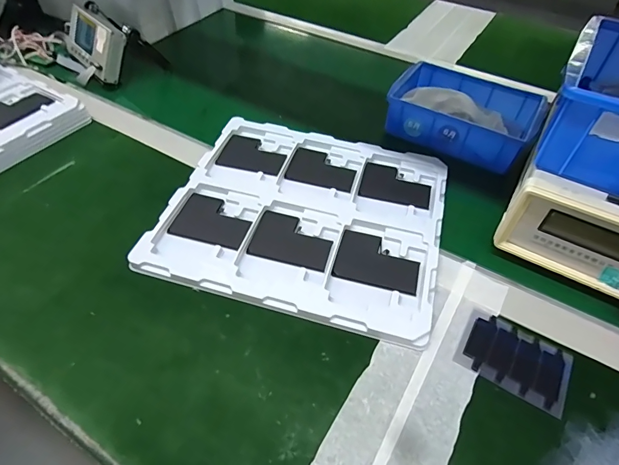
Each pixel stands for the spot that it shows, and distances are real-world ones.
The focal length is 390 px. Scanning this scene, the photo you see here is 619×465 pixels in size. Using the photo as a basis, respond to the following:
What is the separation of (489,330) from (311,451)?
0.668 ft

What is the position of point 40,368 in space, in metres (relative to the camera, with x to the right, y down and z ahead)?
(-0.238, 0.120, 0.342)

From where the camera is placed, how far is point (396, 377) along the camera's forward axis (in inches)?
13.75

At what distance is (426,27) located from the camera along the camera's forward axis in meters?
0.816

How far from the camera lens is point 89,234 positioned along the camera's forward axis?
0.442 meters

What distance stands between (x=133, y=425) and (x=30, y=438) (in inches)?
42.18

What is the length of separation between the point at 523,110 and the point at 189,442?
1.945 ft

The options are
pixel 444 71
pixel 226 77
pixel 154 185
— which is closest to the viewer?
pixel 154 185

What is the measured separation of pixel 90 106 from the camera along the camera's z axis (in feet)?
2.223

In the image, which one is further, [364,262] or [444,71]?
[444,71]

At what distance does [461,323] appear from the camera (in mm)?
384

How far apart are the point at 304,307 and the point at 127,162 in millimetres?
318

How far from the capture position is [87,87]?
637 mm

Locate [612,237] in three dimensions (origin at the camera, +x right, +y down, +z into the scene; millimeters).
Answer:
(282, 5, 361)

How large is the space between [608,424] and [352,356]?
21.7 cm

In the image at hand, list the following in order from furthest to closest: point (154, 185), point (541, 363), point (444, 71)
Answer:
point (444, 71), point (154, 185), point (541, 363)

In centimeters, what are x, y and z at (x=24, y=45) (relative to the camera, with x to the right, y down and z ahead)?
(-53.1, -34.8, 72.3)

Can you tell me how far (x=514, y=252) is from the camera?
420 mm

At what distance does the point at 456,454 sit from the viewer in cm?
30.9

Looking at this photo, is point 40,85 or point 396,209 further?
point 40,85

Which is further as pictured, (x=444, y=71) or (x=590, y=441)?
(x=444, y=71)

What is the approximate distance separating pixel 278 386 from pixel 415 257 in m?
0.200

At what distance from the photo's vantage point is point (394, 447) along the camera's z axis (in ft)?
1.024
